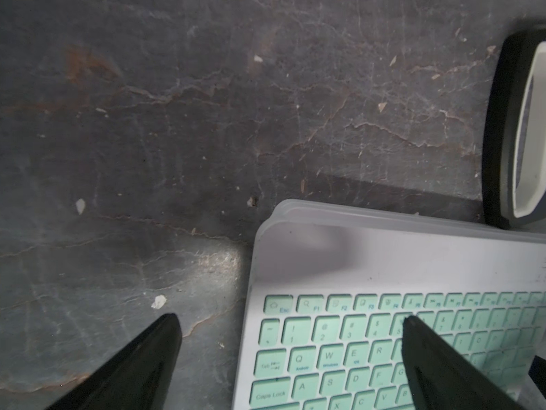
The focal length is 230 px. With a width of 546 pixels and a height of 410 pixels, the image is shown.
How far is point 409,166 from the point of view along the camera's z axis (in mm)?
148

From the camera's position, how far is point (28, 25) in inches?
3.76

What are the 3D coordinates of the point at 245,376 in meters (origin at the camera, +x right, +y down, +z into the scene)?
(-0.013, 0.082, 0.121)

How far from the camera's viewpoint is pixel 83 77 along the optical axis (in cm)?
10.3

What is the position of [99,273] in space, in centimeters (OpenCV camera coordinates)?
(-8.7, 3.2, 12.3)

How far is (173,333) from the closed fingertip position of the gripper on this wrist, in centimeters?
4.7

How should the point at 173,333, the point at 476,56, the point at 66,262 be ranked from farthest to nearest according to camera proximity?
the point at 476,56
the point at 66,262
the point at 173,333

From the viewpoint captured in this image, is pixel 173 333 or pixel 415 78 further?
pixel 415 78

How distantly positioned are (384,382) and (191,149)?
0.177 meters

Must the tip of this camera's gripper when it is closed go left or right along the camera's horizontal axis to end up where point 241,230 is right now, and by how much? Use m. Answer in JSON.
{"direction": "left", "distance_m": 0.024}

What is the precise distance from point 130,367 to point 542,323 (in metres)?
0.283

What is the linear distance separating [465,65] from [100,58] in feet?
0.675

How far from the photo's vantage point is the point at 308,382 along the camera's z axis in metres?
0.131

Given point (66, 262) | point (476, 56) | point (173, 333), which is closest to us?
point (173, 333)

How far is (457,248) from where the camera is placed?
0.132 meters

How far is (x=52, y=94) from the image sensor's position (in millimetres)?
102

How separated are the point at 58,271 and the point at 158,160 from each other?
0.070 metres

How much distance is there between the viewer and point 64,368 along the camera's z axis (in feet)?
0.430

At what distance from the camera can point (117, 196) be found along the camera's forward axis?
117 mm

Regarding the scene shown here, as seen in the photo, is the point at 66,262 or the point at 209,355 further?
the point at 209,355

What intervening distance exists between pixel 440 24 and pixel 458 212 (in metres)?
0.121

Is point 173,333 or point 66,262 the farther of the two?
point 66,262

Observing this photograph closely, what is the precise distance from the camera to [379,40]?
12.4 cm

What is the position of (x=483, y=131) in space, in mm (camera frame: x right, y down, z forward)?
(153, -50, 155)

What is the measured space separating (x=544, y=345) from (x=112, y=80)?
1.471ft

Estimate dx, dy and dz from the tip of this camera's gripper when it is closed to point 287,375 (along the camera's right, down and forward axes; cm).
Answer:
(0.2, 3.9, 3.1)

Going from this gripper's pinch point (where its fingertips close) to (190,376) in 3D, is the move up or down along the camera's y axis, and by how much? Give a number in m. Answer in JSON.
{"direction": "down", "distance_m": 0.051}
